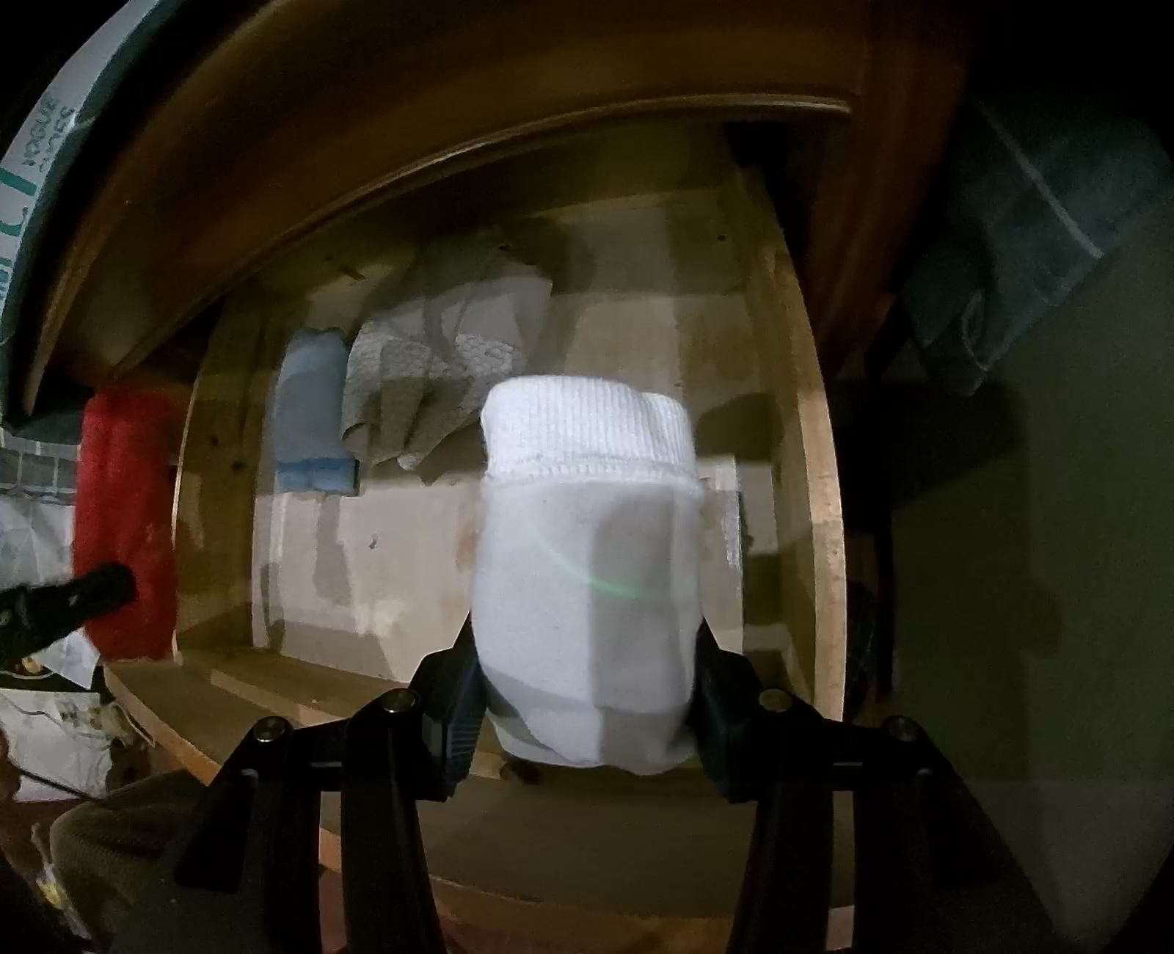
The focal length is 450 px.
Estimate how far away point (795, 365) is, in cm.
12.9
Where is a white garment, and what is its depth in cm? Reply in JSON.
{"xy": [588, 573], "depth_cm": 9.1}
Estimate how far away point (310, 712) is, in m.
0.160
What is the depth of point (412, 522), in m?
0.232
